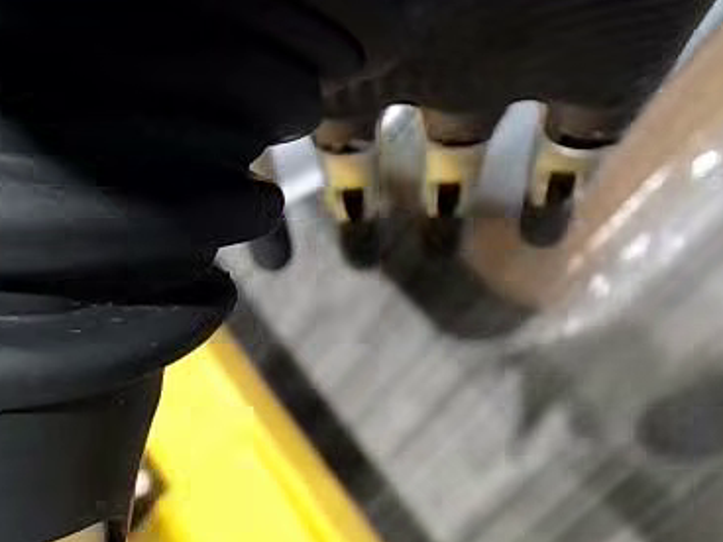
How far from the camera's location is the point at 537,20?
0.311 feet

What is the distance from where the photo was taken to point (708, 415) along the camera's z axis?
50.0 centimetres

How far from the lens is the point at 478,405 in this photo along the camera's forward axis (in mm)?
597

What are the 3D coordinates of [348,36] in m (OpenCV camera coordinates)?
(-0.001, -0.027, 0.072)

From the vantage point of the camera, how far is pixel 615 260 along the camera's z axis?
549mm

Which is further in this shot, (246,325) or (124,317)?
(246,325)

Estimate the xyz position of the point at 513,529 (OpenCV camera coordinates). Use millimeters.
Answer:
(152, 257, 566)

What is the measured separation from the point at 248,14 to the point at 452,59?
54mm

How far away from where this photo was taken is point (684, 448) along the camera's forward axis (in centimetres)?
50.6

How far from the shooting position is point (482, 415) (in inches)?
23.41

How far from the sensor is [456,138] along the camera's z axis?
6.26 inches

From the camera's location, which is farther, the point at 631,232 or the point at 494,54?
the point at 631,232

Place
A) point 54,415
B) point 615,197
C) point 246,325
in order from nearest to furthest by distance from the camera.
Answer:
point 54,415
point 615,197
point 246,325

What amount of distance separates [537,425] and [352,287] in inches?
9.99

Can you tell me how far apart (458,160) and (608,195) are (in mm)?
328

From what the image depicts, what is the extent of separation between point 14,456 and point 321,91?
0.06 m

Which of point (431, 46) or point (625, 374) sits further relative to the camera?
point (625, 374)

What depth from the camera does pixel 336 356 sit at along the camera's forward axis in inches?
26.98

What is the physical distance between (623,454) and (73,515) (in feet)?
1.82

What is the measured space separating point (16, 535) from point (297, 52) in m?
0.06

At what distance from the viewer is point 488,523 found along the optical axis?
579mm

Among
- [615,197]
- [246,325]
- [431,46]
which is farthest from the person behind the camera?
[246,325]

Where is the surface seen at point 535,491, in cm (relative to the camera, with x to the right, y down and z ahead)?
(17.1, 21.7, 56.1)
